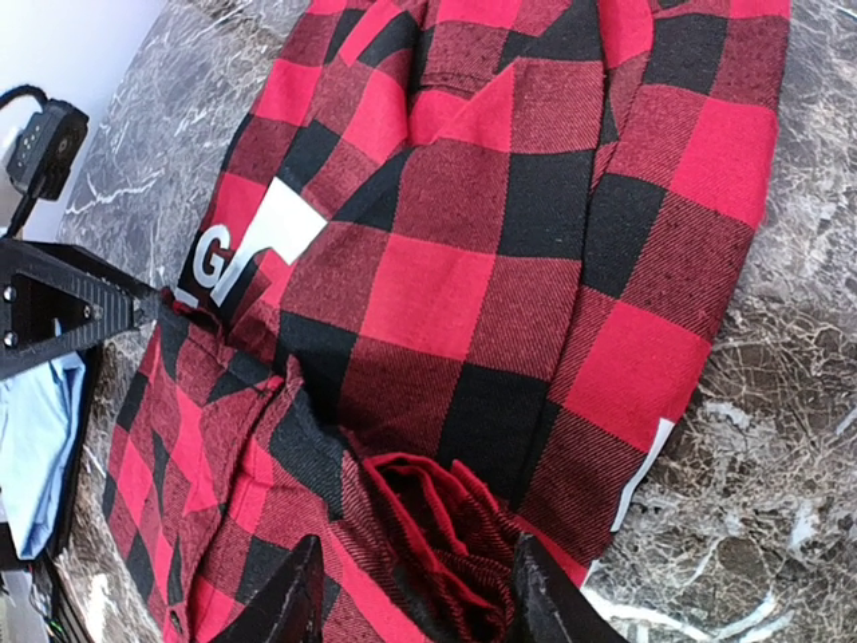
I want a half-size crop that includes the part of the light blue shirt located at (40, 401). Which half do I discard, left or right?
right
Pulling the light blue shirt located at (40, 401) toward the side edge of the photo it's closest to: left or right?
left
